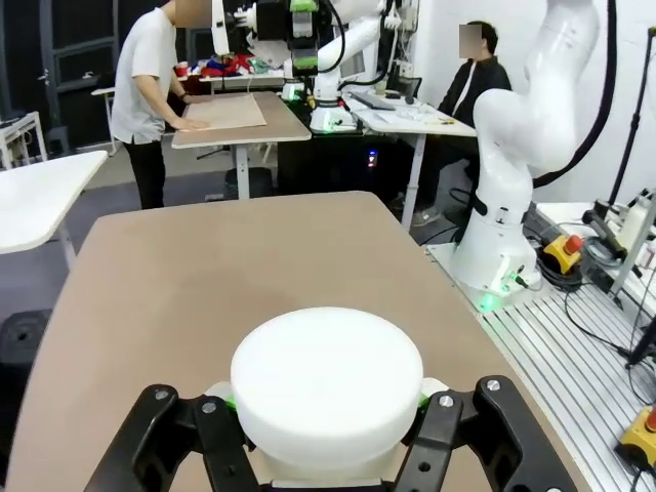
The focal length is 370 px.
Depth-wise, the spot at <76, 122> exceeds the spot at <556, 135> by 331 centimeters.
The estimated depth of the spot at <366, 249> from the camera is 60 centimeters.
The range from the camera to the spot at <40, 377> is 34 centimeters.
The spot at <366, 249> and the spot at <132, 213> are 48 centimeters apart.
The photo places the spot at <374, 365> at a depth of 10 centimeters.
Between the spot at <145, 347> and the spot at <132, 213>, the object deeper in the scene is the spot at <132, 213>.
